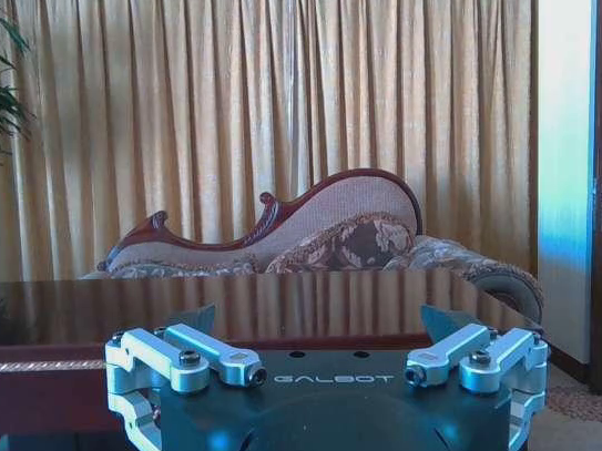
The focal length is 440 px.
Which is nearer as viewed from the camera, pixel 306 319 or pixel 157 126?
pixel 306 319

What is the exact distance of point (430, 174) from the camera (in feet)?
9.382

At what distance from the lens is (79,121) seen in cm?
273.2

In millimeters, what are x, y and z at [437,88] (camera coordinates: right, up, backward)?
(891, 899, -2803)

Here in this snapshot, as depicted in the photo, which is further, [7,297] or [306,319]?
[7,297]

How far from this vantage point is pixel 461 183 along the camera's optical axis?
9.437 feet

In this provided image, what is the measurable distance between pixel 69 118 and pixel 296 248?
1.784 metres

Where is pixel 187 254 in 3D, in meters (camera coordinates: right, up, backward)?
(-0.584, -0.148, -2.243)

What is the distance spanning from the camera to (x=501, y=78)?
2.815 m

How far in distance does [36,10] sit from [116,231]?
4.818ft

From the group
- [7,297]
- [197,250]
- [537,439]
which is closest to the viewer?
[7,297]

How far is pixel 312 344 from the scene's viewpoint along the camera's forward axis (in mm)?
681

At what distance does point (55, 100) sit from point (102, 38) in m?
0.494

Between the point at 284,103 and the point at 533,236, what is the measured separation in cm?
185.9

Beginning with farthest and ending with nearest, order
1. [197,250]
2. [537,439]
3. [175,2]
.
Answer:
1. [175,2]
2. [197,250]
3. [537,439]

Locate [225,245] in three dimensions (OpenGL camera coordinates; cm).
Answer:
(-39.9, -10.5, -230.7)

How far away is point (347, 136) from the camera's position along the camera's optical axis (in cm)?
283.7

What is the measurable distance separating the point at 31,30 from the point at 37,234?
4.240 ft

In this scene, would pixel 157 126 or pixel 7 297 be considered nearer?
pixel 7 297

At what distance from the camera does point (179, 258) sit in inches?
86.13

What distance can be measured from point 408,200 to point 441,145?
2.506 ft

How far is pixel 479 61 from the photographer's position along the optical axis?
110.01 inches

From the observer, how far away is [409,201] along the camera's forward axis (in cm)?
229.4
